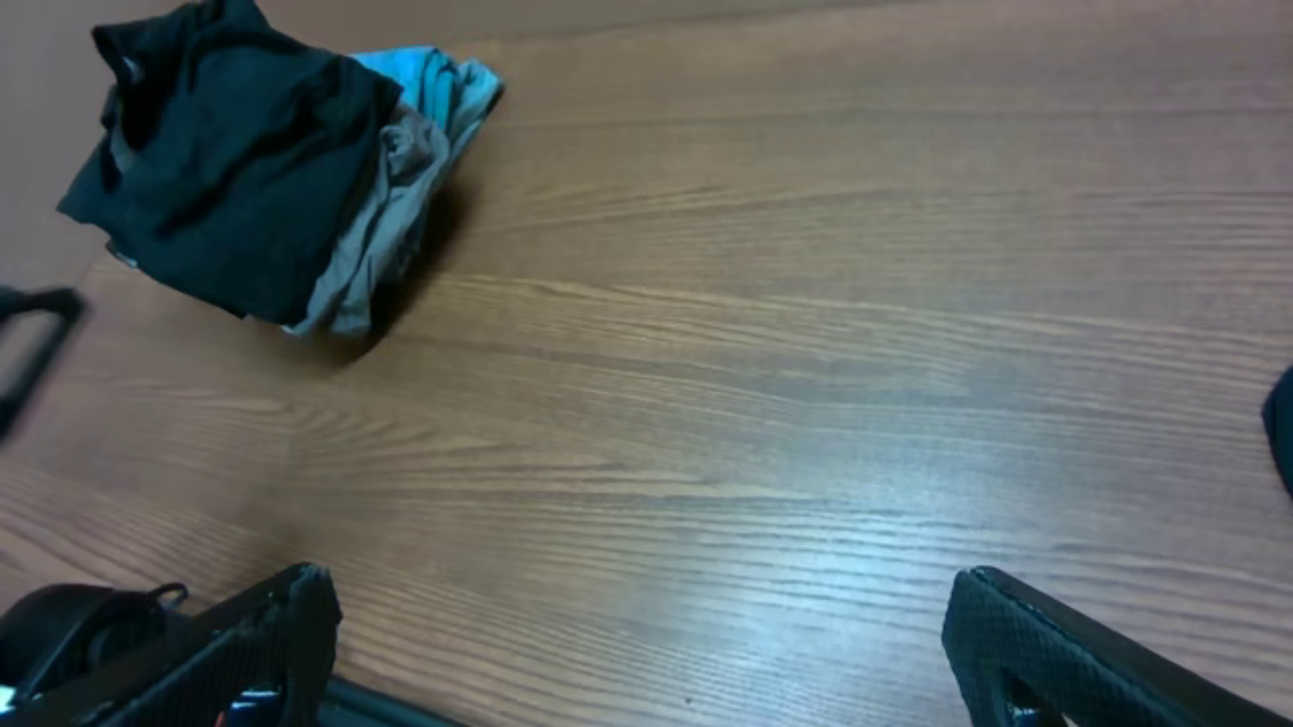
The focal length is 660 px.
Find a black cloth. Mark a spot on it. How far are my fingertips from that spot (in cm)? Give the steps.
Where the fingertips would meet: pixel (639, 601), depth ~ 9.5 cm
Black cloth: pixel (253, 112), depth ~ 55.4 cm
Ahead = object depth - fingertip depth = 55.4 - 9.5 = 45.9 cm
Right of the fingertips ~ -33.0 cm
Down from the fingertips ~ -24.7 cm
Distance = sqrt(ahead**2 + right**2 + down**2) = sqrt(45.9**2 + (-33.0)**2 + (-24.7)**2) = 61.7 cm
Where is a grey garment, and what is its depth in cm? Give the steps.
Position in the image: (384, 231)
Edges: (331, 329), (432, 122)
Size in pixels = sqrt((432 - 331)**2 + (329 - 122)**2) = 230 px
True size ~ 22.5 cm
Distance = focal length * true size / size in pixels = 660 * 22.5 / 230 = 64.6 cm
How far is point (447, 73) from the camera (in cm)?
74.0
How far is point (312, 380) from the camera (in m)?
0.661
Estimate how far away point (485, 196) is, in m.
0.718
